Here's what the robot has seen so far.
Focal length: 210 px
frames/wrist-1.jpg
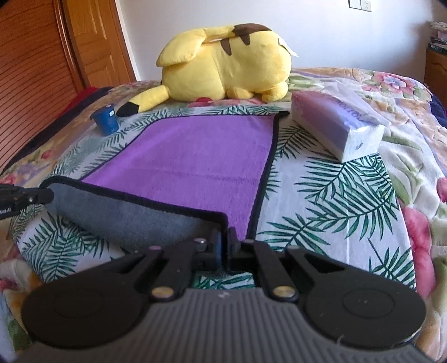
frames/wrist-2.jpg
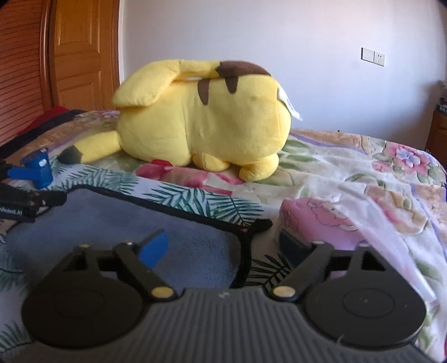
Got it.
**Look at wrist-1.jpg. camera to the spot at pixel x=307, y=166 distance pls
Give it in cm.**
25

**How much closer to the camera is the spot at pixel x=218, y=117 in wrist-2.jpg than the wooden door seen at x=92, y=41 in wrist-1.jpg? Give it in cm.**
72

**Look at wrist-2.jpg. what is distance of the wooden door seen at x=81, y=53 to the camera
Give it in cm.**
98

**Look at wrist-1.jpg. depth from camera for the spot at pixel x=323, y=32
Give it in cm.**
99

